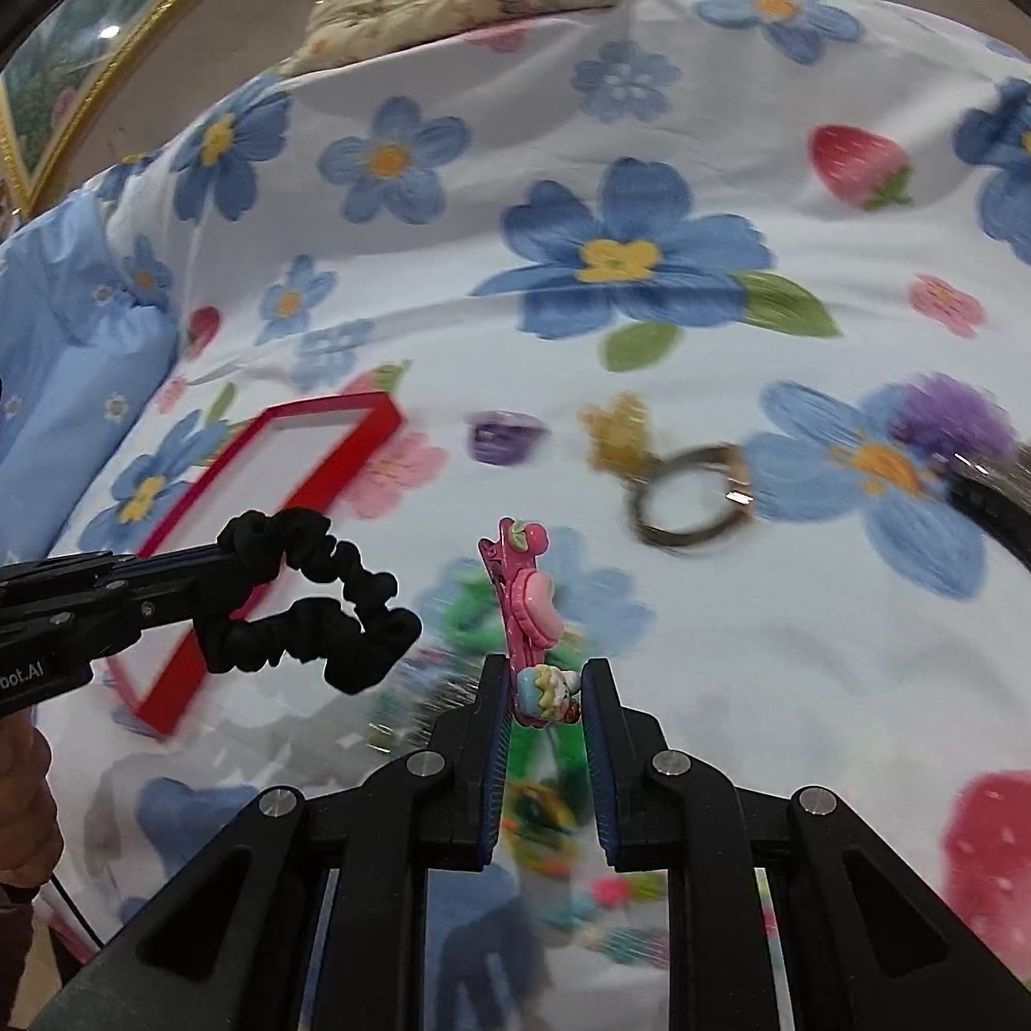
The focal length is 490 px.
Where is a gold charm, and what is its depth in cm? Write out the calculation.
Position in the image: (621, 427)
Edges: (611, 402), (629, 478)
Size in pixels = sqrt((629 - 611)^2 + (478 - 402)^2) = 78 px
Actual size: about 4.2 cm
Depth = focal length * actual size / size in pixels = 490 * 4.2 / 78 = 26.4 cm
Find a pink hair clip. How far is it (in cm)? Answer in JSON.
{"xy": [542, 695], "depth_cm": 11.4}
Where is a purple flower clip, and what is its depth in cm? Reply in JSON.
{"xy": [502, 438], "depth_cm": 29.3}
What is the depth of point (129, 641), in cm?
11.0
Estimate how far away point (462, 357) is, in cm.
37.6
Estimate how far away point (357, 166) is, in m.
0.410
